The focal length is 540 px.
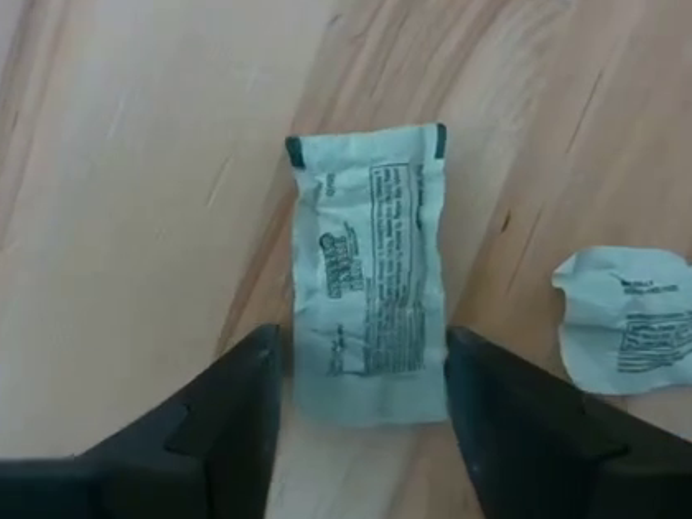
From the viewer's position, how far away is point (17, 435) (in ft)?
0.36

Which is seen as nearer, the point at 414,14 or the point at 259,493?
the point at 259,493

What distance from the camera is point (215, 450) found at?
59mm

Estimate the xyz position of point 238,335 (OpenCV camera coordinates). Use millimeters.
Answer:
(-22, 16, 108)

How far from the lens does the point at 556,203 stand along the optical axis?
0.11 metres

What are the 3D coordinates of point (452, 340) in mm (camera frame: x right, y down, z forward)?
(20, 15, 102)

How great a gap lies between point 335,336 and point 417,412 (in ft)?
0.08

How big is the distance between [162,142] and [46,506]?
0.08 metres

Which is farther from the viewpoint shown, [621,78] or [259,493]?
[621,78]

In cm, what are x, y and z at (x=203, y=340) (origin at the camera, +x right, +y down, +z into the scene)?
(-2.9, 1.7, 10.9)

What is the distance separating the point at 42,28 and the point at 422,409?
10.6 centimetres

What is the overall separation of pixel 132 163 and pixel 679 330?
0.12 m

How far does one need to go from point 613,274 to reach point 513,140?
3.4 centimetres

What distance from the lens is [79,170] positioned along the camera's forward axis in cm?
10.2

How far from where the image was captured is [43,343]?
0.11 metres

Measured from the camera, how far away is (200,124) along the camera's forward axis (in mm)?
103

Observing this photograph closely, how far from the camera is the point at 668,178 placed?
4.34 inches

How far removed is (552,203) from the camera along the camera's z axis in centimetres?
10.9

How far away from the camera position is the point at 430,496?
0.12 meters

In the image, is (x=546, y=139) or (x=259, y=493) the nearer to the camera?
(x=259, y=493)

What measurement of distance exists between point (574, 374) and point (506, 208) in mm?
37
